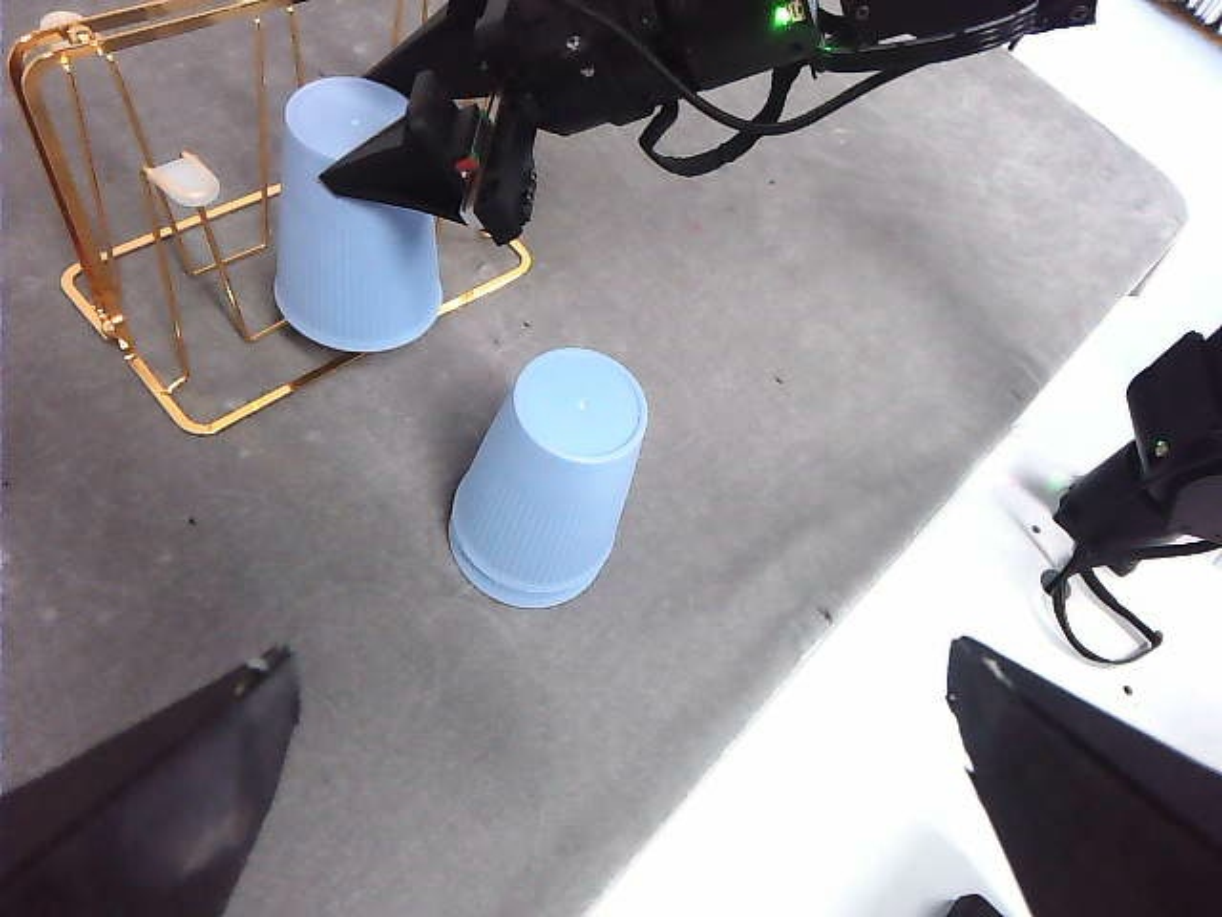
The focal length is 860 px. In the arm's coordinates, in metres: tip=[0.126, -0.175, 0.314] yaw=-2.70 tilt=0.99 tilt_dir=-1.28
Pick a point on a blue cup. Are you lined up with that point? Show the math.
Blue cup: pixel (541, 495)
Spot straight below the gripper: below the image
Gap right in the image ≈ 0.007 m
Gap up in the image ≈ 0.151 m
Image right, in the arm's axes = (cos(yaw), sin(yaw)) = (cos(-2.70), sin(-2.70)) = (-0.904, -0.427)
Image up, in the arm's axes = (-sin(yaw), cos(yaw)) = (0.427, -0.904)
Move = gap right × image right + gap up × image up = 0.007 × (-0.904, -0.427) + 0.151 × (0.427, -0.904) = (0.058, -0.139) m
Target = tip + move = (0.126, -0.175) + (0.058, -0.139) = (0.184, -0.314) m
Length of the move = √(0.058² + (-0.139)²) = 0.151 m
Lined up (within 0.02 m)? 0.151 ≥ 0.02, so no
